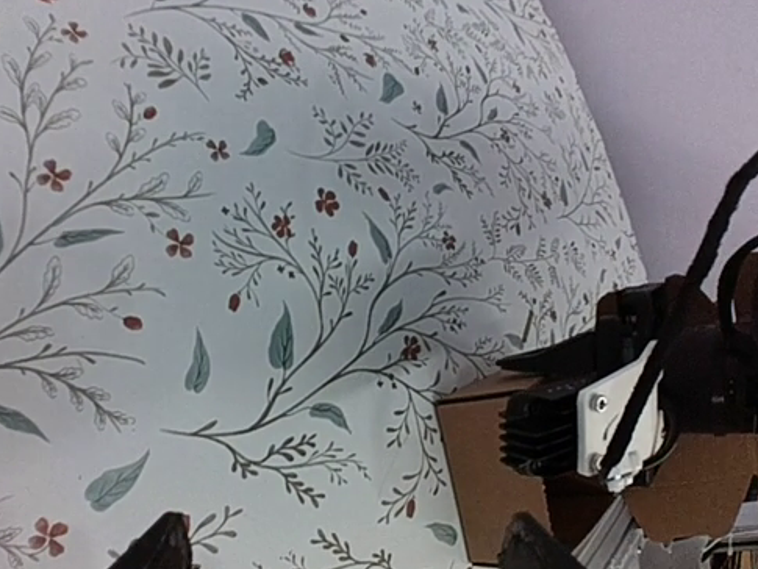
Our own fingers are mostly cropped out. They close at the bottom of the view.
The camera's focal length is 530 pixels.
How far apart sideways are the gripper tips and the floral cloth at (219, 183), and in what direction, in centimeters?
left by 6
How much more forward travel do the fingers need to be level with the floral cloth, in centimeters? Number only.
18
